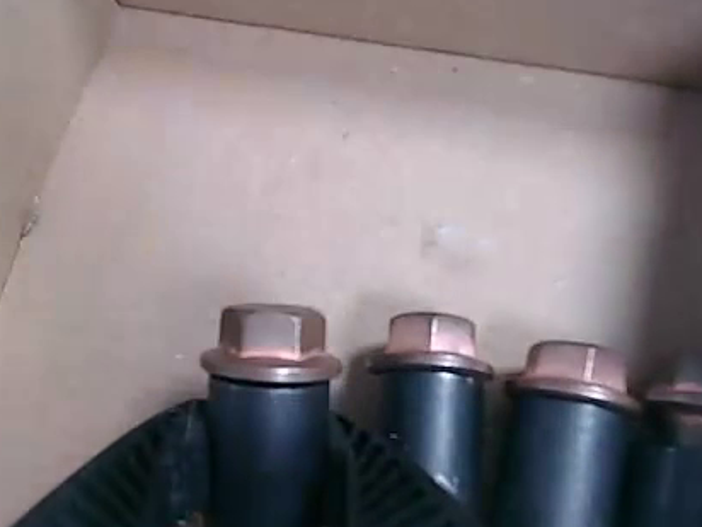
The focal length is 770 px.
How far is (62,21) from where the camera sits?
0.166 m

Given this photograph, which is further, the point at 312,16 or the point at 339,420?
the point at 312,16

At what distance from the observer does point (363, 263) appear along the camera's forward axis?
0.512 ft

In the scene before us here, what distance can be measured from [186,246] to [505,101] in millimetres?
74

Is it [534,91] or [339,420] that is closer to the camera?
[339,420]

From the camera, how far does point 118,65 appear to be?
17.9 centimetres

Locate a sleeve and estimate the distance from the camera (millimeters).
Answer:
[263, 500], 117 millimeters

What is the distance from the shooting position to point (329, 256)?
157 millimetres

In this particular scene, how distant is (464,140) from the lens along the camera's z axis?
6.51 inches

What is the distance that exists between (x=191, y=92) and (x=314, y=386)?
85mm

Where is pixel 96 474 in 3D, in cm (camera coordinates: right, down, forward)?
(-3.7, 3.0, 10.7)

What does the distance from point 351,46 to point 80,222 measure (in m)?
0.071

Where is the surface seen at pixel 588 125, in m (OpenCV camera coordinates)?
(0.048, -0.028, 0.165)

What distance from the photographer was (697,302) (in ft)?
0.490

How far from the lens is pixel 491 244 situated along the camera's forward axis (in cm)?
15.6

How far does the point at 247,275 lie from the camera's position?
157 millimetres

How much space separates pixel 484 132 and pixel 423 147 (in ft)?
0.043
